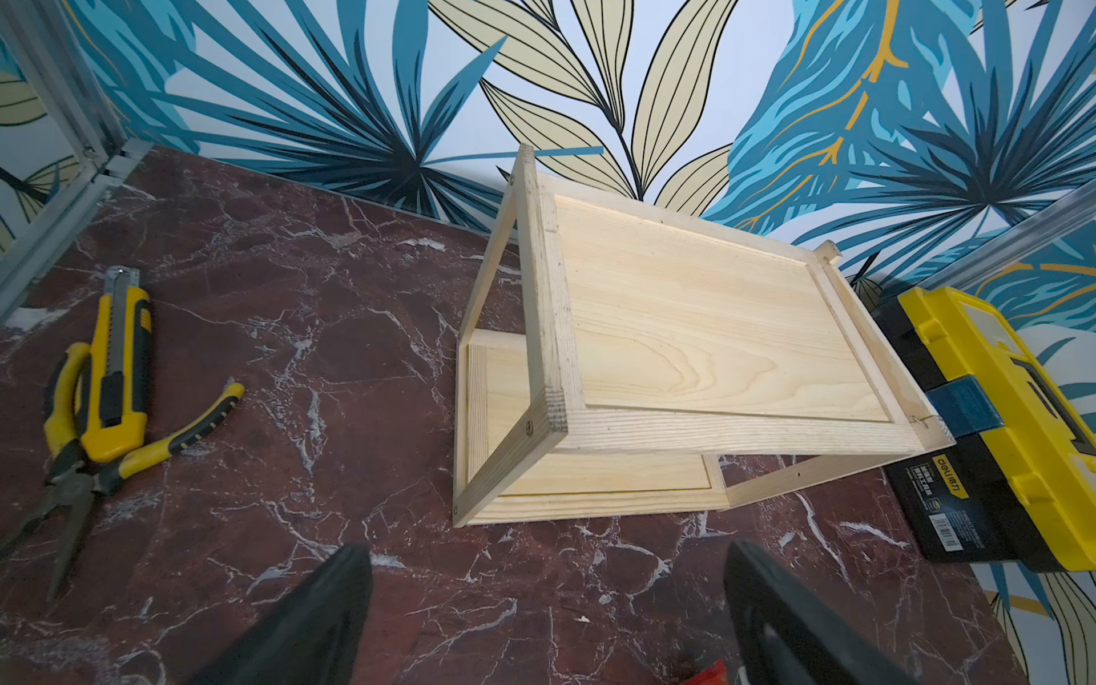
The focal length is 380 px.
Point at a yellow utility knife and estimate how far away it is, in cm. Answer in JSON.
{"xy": [112, 436], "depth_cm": 26.8}
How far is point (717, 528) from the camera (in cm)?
43.6
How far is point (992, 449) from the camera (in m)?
0.48
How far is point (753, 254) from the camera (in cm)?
32.6
